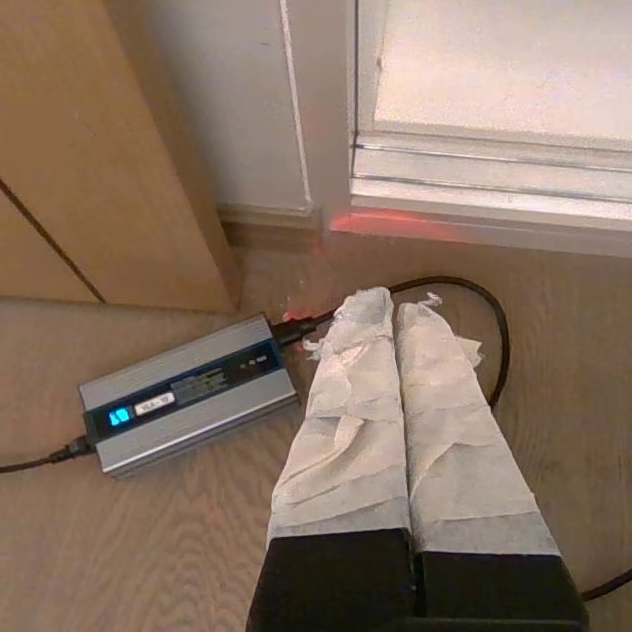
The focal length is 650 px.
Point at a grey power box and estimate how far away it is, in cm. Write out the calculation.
Location: (161, 405)
Edges: (88, 435), (282, 359)
Size in pixels = sqrt((282 - 88)^2 + (435 - 359)^2) = 208 px
True size: about 22.2 cm
Depth = focal length * true size / size in pixels = 650 * 22.2 / 208 = 69.4 cm
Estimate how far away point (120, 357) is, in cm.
78.1
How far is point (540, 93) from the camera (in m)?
0.795
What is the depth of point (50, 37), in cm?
38.8
